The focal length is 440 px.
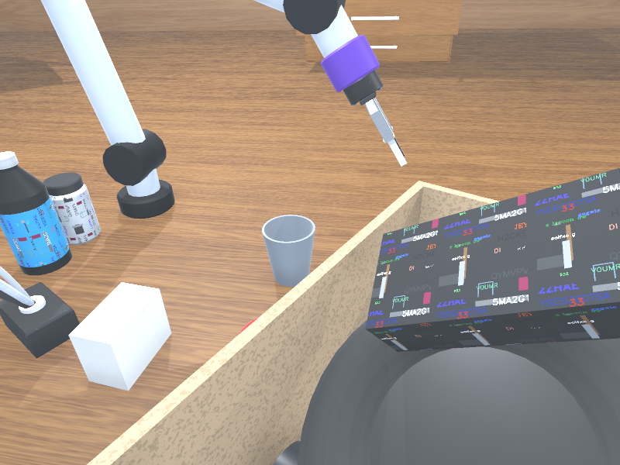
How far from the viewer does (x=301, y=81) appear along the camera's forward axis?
1564 mm

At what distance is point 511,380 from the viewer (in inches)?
11.90

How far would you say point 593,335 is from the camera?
10.04 inches

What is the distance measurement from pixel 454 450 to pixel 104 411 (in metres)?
0.342

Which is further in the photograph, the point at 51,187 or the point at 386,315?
the point at 51,187

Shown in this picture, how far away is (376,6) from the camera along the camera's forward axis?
4.969ft

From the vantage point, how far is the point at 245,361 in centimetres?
29.5

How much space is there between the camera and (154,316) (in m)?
0.496

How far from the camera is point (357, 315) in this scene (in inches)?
17.00

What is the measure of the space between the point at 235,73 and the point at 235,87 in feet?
0.706

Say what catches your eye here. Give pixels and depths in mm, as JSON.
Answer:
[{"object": "cup", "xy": [292, 253], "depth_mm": 566}, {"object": "jar", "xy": [73, 207], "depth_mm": 673}, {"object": "box", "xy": [122, 335], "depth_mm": 444}, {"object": "bottle", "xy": [30, 220], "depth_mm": 602}]

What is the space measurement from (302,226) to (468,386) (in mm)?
342

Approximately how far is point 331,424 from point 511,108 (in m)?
1.164

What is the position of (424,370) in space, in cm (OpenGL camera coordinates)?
(8.7, -10.5, -33.8)

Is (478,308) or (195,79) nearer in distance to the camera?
(478,308)

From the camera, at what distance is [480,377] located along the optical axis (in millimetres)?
314

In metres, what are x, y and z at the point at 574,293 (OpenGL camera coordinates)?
(0.143, -0.033, -0.238)

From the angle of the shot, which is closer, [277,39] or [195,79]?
[195,79]
